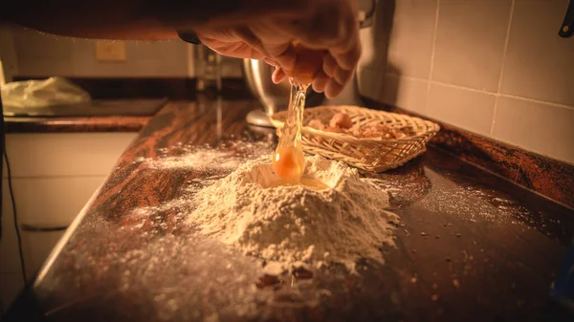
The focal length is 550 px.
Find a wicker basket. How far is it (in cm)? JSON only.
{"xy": [364, 146], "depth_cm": 97.2}
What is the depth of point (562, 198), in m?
0.894
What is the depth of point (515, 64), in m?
0.966
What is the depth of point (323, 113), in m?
1.252
